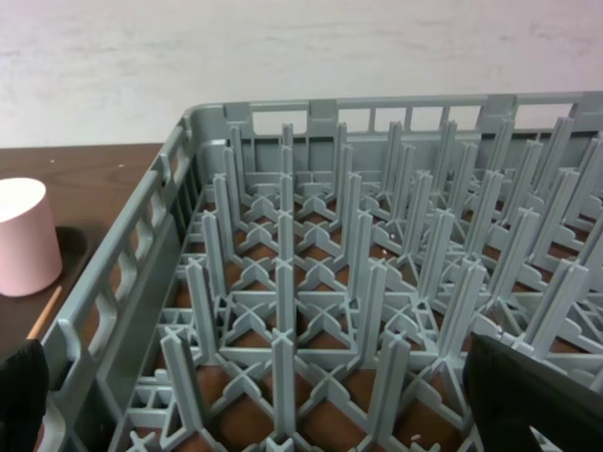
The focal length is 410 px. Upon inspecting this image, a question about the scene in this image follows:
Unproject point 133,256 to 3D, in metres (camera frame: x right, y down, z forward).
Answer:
(-0.113, 0.021, 0.265)

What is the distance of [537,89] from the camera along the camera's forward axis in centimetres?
58.6

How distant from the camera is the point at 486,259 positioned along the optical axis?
0.353 metres

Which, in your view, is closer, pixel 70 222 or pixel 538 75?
pixel 70 222

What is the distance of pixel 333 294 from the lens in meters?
0.322

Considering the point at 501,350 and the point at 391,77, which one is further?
the point at 391,77

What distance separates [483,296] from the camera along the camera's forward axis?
0.320 metres

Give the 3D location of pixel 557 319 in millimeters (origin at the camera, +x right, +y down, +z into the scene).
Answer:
(149, 55, 257)

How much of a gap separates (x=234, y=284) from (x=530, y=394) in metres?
0.272

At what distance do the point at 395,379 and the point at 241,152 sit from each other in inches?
12.31

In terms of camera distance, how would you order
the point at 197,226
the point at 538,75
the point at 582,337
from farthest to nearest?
the point at 538,75
the point at 197,226
the point at 582,337

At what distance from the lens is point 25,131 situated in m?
0.582

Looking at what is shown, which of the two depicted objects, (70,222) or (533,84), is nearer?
(70,222)

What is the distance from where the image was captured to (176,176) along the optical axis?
1.245 feet

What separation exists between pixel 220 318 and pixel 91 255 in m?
0.152

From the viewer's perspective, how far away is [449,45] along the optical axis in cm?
54.9

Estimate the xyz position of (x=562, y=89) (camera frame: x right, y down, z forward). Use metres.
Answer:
(0.350, -0.185, 0.588)

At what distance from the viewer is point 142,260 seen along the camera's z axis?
0.921ft

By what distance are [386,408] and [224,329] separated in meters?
0.124

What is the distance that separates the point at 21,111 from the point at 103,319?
508mm

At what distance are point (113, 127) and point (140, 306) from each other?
41.4 centimetres

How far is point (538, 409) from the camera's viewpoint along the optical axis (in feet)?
0.247

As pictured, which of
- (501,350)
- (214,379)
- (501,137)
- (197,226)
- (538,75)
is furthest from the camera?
(538,75)
